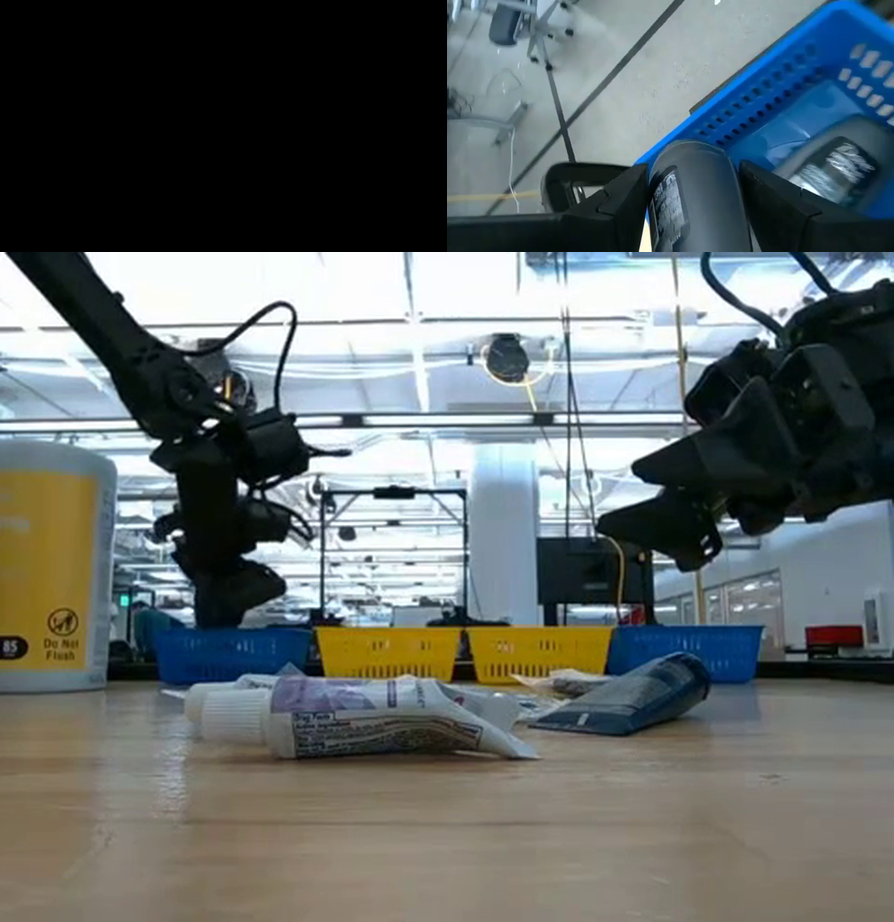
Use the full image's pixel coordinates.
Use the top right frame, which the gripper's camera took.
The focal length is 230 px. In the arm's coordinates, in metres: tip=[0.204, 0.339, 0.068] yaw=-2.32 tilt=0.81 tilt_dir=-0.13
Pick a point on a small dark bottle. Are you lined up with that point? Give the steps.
Small dark bottle: pixel (691, 189)
Going straight down, the gripper lands at: (692, 168)
Error right in the picture ≈ 0.010 m
Error up in the picture ≈ -0.010 m
Picture right, in the arm's axes = (cos(yaw), sin(yaw)) = (cos(-2.32), sin(-2.32)) = (-0.681, -0.732)
Picture up, in the arm's axes = (-sin(yaw), cos(yaw)) = (0.732, -0.681)
Move = error right · picture right + error up · picture up = 0.010 · (-0.681, -0.732) + (-0.010) · (0.732, -0.681) = (-0.014, -0.001) m
New position = tip + move = (0.204, 0.339) + (-0.014, -0.001) = (0.190, 0.338) m
Length of the move = √((-0.014)² + (-0.001)²) = 0.014 m
Lined up (within 0.02 m)? 0.014 < 0.02, so yes
